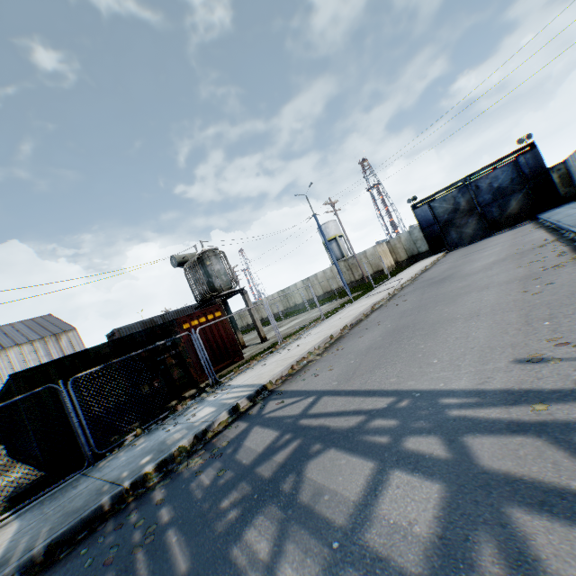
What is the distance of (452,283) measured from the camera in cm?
1171

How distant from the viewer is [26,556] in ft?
13.0

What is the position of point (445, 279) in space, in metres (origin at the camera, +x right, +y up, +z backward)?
(7.29, 0.39, -13.29)

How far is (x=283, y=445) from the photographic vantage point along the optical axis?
4379 mm

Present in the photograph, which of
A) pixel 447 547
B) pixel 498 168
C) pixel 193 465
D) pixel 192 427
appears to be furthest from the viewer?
pixel 498 168

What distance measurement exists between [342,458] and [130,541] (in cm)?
289

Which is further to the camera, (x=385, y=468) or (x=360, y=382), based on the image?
(x=360, y=382)

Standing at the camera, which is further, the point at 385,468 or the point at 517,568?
the point at 385,468

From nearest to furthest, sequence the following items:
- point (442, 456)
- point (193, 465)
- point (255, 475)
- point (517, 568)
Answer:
1. point (517, 568)
2. point (442, 456)
3. point (255, 475)
4. point (193, 465)

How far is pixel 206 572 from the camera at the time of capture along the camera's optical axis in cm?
264

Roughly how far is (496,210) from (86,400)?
3417cm

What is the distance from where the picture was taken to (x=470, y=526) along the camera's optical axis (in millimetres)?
2053

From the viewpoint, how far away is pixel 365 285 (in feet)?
89.7

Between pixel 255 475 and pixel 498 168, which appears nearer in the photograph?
pixel 255 475

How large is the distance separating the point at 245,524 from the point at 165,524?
1.38 meters

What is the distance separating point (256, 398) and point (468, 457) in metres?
5.54

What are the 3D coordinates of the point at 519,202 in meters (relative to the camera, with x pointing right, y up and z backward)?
(21.40, 7.85, -26.59)

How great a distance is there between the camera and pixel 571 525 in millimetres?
1804

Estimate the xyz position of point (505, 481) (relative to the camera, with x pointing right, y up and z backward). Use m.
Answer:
(1.72, -1.53, -2.28)

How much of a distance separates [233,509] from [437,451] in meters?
2.40

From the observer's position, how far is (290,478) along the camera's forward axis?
3508mm

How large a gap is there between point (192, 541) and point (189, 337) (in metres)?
9.97

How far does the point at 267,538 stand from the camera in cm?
273
